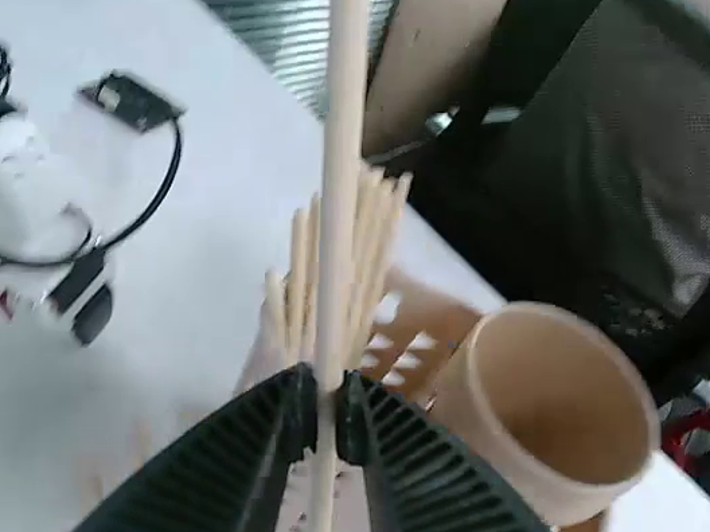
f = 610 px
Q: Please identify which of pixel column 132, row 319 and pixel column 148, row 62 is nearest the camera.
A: Pixel column 132, row 319
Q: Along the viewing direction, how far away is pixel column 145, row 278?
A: Around 40.7 centimetres
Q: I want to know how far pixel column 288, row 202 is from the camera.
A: Around 50.7 centimetres
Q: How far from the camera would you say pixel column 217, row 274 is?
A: Around 43.1 centimetres
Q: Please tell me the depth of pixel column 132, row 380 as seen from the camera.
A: Around 35.7 centimetres
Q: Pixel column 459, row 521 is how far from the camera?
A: Around 8.8 centimetres
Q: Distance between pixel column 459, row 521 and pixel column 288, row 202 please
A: Around 43.4 centimetres
